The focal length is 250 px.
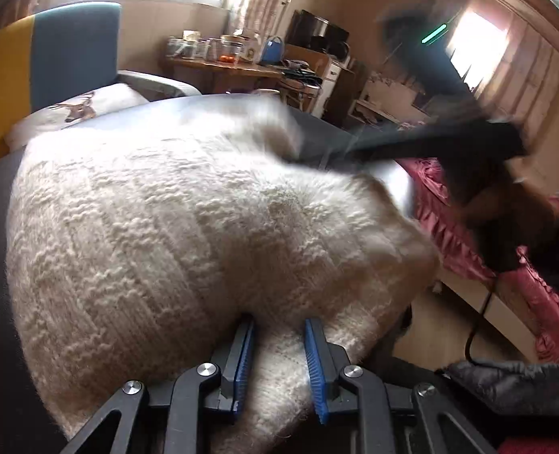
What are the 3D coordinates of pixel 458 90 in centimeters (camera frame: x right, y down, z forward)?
(14.4, -11.8, 13.9)

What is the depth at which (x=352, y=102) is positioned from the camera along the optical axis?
230.3 centimetres

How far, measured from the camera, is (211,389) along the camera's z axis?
0.232 feet

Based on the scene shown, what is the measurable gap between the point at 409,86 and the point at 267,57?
5.091 ft

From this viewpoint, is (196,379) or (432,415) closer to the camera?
(432,415)

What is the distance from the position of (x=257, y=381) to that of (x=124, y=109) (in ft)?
1.762

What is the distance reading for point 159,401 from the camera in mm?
61

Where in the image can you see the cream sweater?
[174,234]

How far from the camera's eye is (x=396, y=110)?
7.263 feet

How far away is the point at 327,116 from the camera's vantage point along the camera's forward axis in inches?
94.87

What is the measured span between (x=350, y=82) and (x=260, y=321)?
2.754m

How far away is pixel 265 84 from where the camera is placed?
1.402 m

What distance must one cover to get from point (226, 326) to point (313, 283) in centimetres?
5.0

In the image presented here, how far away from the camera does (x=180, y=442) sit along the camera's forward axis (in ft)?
0.137

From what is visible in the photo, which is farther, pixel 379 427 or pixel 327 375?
pixel 327 375

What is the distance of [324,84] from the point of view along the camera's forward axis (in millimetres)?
1900

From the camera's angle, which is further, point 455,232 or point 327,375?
point 455,232

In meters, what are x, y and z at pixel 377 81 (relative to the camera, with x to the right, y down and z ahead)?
(1.027, -1.590, 2.171)
